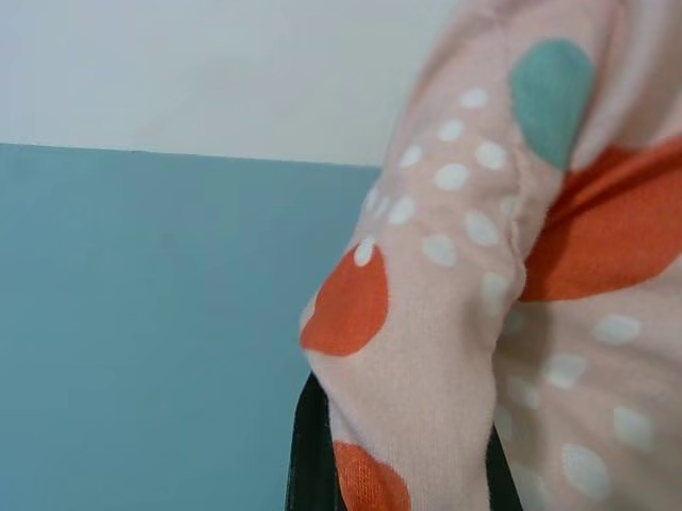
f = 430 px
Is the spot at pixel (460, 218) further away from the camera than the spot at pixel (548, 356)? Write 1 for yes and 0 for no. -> 0
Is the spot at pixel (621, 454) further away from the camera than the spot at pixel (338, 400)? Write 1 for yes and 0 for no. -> 1
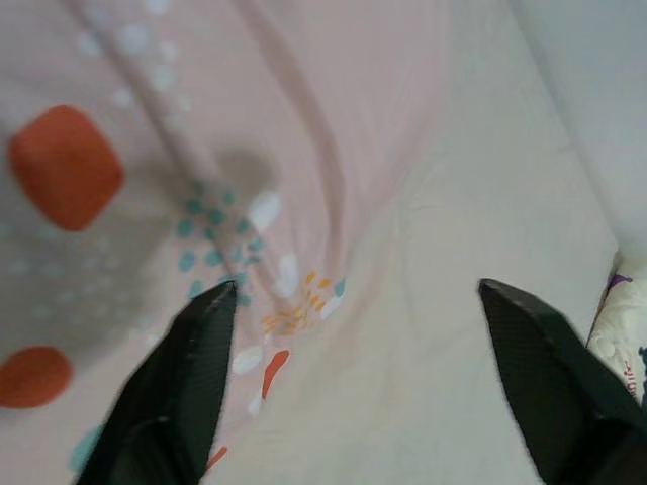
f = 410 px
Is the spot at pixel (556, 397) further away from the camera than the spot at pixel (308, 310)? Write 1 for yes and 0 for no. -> 0
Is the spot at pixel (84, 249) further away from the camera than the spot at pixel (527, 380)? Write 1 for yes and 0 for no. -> 1
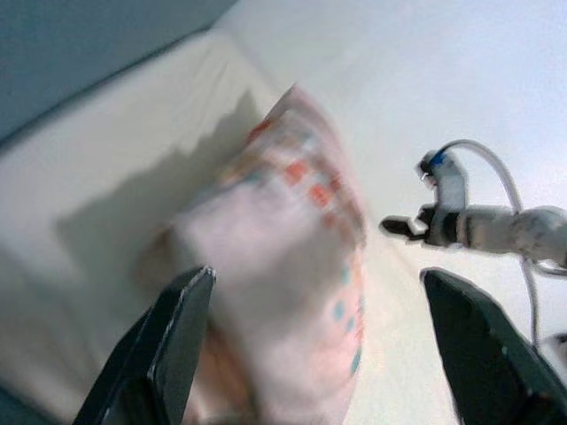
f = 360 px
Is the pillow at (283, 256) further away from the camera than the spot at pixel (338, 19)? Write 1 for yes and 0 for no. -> 0
